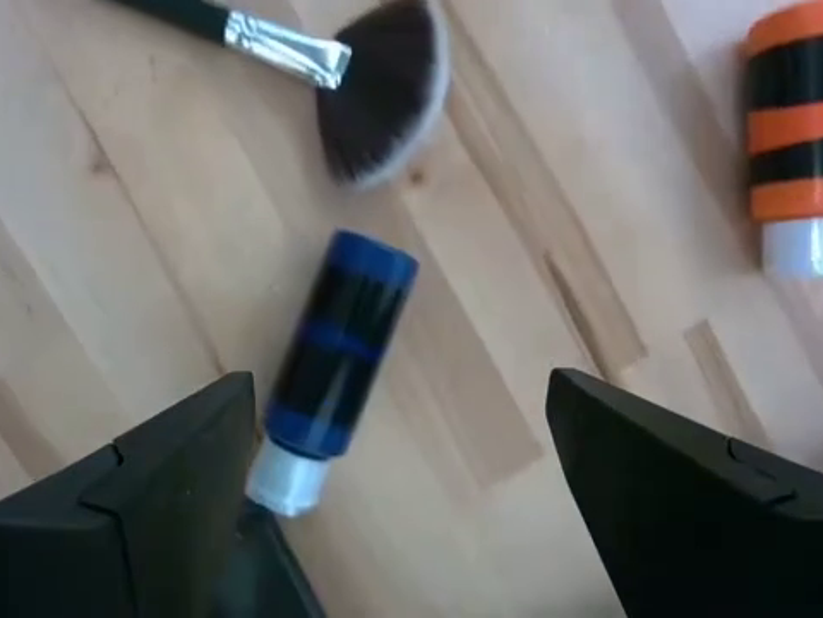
If the orange bottle seen at (x=803, y=138) tows the blue paint bottle seen at (x=335, y=364) behind it, which way is the pair heading in the image, right or left?
Right.

Suppose a pointer is wrongly resting on the orange bottle seen at (x=803, y=138) instead of the blue paint bottle seen at (x=335, y=364). To fix it, should it slide left or right in the picture?
Left.

